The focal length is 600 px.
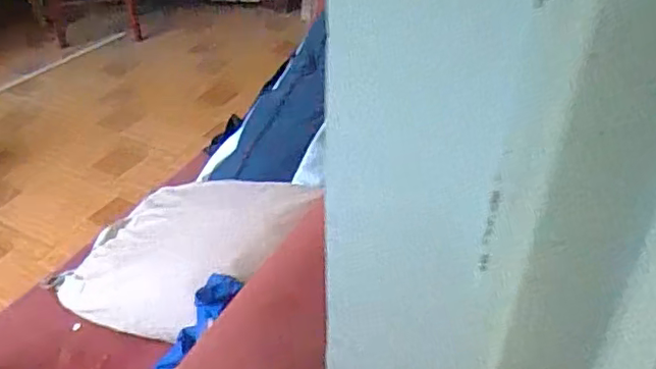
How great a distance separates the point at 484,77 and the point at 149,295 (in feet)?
3.360

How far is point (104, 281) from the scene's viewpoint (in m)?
1.218

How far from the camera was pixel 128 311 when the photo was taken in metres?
1.173

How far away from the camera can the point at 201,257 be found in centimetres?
115.6

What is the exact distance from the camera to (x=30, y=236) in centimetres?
201.4

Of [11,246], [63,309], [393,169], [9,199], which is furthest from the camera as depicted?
[9,199]

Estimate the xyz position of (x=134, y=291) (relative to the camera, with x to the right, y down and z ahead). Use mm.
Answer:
(-382, 210, 1185)

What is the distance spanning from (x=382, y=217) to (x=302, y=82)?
1.249 m

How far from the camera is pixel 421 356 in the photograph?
345 mm

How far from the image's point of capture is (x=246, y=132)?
5.041ft

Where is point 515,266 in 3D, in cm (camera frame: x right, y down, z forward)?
(9.8, 4.3, 31.3)

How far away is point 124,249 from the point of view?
124.1 centimetres

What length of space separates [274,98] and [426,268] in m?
1.296

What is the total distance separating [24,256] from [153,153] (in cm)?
66.9

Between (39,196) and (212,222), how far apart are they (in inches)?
48.56

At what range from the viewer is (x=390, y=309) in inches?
13.65

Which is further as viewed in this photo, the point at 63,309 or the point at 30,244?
the point at 30,244

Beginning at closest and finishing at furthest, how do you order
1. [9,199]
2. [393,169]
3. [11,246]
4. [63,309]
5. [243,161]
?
[393,169] < [63,309] < [243,161] < [11,246] < [9,199]

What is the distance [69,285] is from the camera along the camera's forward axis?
123.5cm

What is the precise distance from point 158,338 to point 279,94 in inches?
28.31

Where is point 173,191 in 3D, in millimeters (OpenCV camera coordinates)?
(-351, 15, 1364)

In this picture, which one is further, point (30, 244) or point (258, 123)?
point (30, 244)
